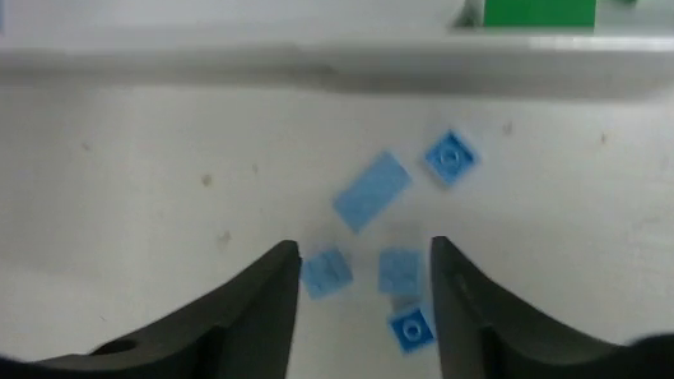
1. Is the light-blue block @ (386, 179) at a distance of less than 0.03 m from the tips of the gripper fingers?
No
